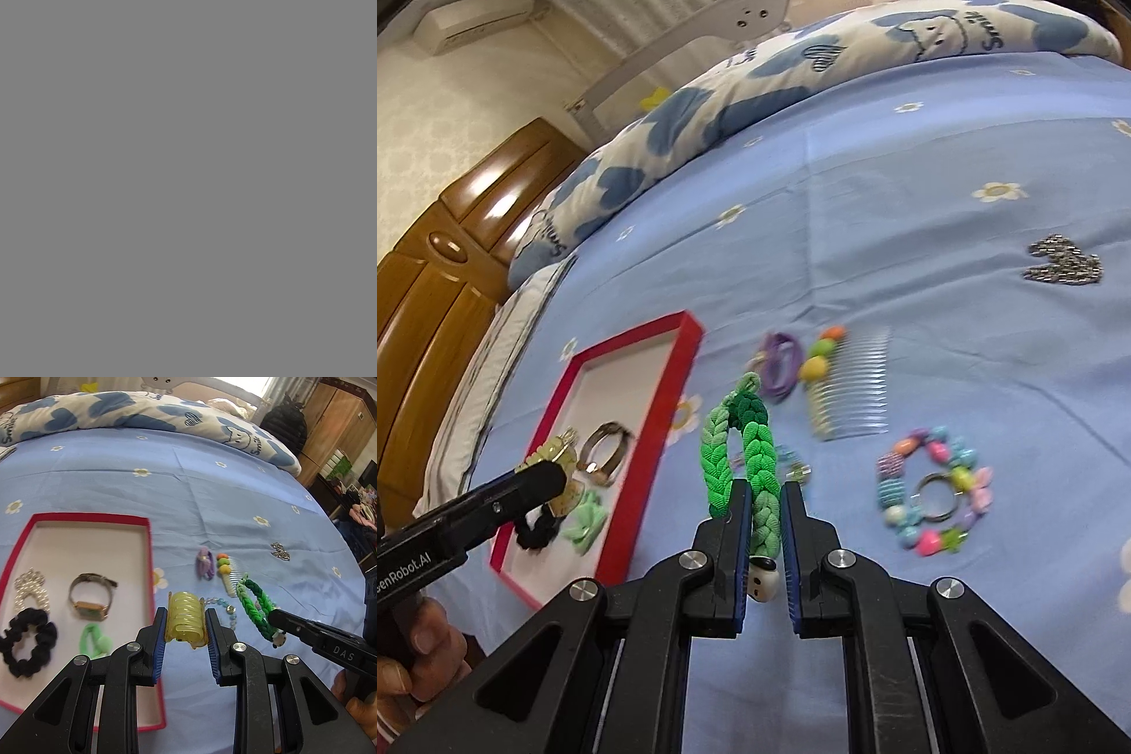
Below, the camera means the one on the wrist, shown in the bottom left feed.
Is it the case that the red-rimmed white tray located at (148, 539) is closer to the camera than the blue flowered bed sheet located at (223, 498)? Return a boolean.
Answer: true
Depth reading at the spot at (85, 588)?
Answer: approximately 201 mm
The spot at (38, 603) nearer to the lens than the spot at (245, 482)? Return a boolean.
Answer: true
Camera-to-spot at (163, 556) range?
Answer: approximately 275 mm
Give the 3D distance separating the red-rimmed white tray located at (148, 539) and the blue flowered bed sheet located at (223, 498).
Answer: approximately 265 mm
